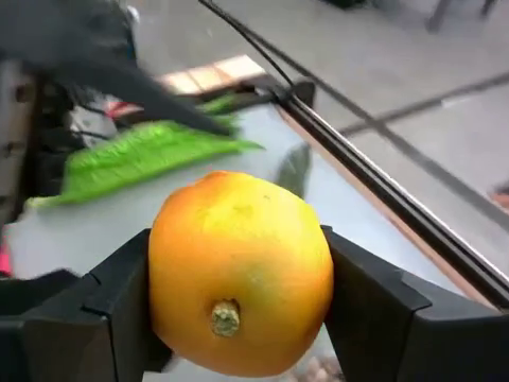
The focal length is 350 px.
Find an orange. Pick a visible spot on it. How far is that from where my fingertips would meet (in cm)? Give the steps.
Where the fingertips would meet: pixel (244, 246), depth ≈ 10.9 cm
Orange: pixel (241, 260), depth ≈ 7.5 cm
Forward = object depth − fingertip depth = 7.5 − 10.9 = -3.4 cm
Right of the fingertips ≈ -0.4 cm
Down from the fingertips ≈ -0.3 cm
Total distance = √(forward² + right² + down²) = √((-3.4)² + (-0.4)² + (-0.3)²) = 3.4 cm
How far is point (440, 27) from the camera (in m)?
2.68
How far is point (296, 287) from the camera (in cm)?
7.6
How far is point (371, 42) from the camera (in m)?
2.56
